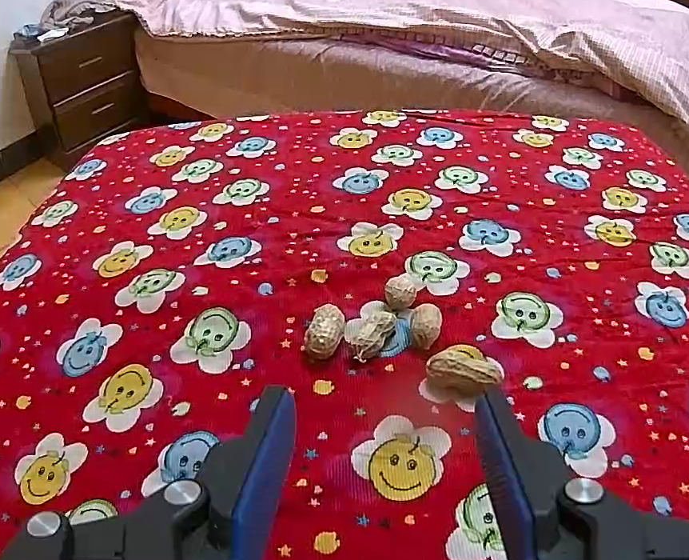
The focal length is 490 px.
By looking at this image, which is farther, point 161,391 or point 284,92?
point 284,92

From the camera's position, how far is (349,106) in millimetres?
1141

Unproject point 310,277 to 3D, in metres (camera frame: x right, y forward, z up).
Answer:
(-0.019, 0.270, 0.002)

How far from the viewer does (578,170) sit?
35.5 cm

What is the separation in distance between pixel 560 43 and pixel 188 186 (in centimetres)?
80.0

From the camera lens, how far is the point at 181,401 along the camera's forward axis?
21.2cm

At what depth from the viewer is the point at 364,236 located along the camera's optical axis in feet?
0.984

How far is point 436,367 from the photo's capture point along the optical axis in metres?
0.205

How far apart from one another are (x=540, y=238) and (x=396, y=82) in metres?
0.842

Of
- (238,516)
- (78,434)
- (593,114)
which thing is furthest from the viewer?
(593,114)

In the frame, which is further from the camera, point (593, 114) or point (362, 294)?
point (593, 114)

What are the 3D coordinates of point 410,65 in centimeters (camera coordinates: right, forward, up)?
(13.8, 99.9, 47.0)

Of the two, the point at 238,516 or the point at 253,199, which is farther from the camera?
the point at 253,199

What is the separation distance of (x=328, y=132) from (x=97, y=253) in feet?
0.728

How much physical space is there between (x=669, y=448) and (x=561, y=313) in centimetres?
9.3

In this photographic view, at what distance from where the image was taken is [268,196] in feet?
1.126

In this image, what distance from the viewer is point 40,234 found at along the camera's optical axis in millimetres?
326

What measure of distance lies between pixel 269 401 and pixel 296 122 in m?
0.374

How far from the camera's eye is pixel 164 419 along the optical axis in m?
0.204

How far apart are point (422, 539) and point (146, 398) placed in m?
0.137

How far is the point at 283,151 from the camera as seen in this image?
39.5 cm

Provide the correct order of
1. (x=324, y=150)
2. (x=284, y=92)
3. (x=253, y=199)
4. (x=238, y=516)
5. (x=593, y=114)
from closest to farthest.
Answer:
(x=238, y=516) → (x=253, y=199) → (x=324, y=150) → (x=593, y=114) → (x=284, y=92)

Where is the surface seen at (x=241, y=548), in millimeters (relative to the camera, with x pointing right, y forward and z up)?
(-18, 72, -44)
